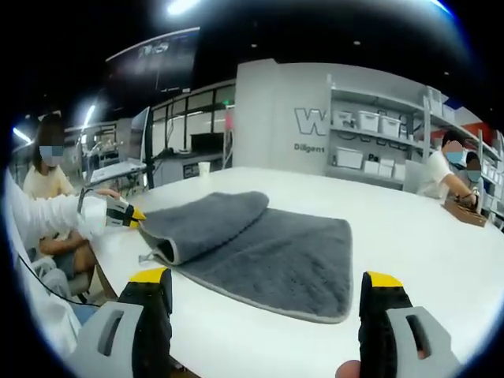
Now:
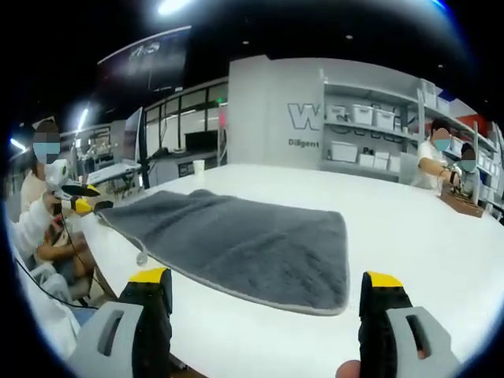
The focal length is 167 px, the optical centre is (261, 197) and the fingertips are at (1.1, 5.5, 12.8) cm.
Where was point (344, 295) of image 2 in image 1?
[347, 304]
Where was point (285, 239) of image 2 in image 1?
[290, 245]
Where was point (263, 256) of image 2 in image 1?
[268, 261]
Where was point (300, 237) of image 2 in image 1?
[305, 243]
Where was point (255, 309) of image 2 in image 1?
[258, 314]
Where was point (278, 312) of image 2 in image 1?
[280, 317]
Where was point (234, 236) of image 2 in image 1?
[240, 240]
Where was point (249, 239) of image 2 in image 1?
[255, 244]
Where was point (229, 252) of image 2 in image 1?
[235, 256]
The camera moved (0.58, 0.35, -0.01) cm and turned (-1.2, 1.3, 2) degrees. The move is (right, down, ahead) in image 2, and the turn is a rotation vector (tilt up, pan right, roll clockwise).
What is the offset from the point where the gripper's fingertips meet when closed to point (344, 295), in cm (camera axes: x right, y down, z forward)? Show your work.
Match in image 1: (347, 304)
Lens distortion: too large to triangulate
Depth by eye ≈ 18.5 cm
Right of the camera ≈ 11.8 cm
Down from the camera ≈ 14.0 cm
Offset = (right, down, depth) - fingertips = (11.8, 14.0, 18.5) - (1.1, 5.5, 12.8) = (10.7, 8.5, 5.7) cm
Between the fingers? no
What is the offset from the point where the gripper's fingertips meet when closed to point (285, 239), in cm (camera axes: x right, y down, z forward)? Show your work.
Match in image 1: (290, 245)
Lens distortion: small
With the camera's turn undone = (290, 245) rotated by (1.2, -1.3, -2) degrees = (288, 240)
Parallax in x = 288 - 285 = 3 px, too small to triangulate
Depth by eye ≈ 33.3 cm
Right of the camera ≈ 4.9 cm
Down from the camera ≈ 8.7 cm
Offset = (right, down, depth) - fingertips = (4.9, 8.7, 33.3) - (1.1, 5.5, 12.8) = (3.8, 3.2, 20.5) cm
Between the fingers? no
